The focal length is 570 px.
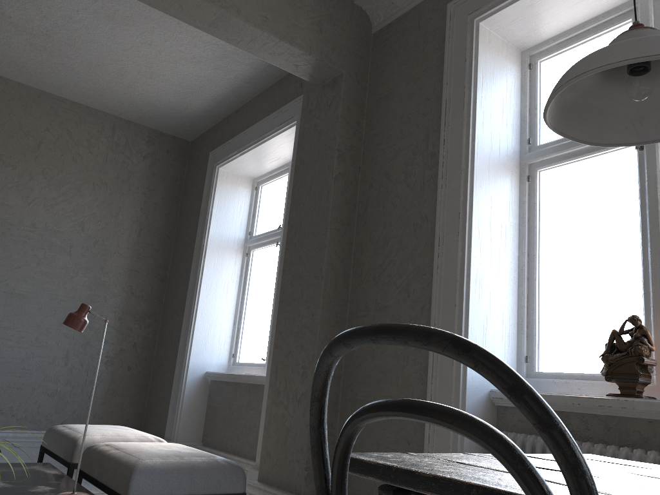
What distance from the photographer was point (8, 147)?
5.06 meters

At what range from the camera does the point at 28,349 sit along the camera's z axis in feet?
16.2

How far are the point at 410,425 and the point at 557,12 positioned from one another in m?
2.17

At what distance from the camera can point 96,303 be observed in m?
5.34

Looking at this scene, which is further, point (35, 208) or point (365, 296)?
point (35, 208)

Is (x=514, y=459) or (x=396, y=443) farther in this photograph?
(x=396, y=443)

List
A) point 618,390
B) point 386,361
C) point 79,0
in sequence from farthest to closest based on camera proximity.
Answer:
point 79,0 → point 386,361 → point 618,390

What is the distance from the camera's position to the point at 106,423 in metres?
5.25

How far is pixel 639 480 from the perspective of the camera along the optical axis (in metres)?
1.03

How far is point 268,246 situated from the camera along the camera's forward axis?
5171 mm

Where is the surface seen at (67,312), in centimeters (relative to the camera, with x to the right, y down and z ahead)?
(-260, 59, 517)

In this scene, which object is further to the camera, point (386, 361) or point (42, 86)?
point (42, 86)

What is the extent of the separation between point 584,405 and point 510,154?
52.6 inches

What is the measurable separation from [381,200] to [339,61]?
0.96 m

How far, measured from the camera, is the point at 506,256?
285 cm

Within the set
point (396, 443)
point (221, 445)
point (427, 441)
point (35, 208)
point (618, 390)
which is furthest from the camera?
point (35, 208)

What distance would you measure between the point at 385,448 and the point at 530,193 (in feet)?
4.93

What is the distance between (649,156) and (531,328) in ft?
3.12

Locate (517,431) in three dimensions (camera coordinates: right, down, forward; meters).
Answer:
(0.72, 0.82, 2.54)

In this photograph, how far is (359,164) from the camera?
355 centimetres

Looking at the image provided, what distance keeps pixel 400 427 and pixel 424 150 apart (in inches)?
57.3

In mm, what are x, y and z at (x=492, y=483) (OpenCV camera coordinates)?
(198, 341, 824)

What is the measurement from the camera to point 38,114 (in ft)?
17.2
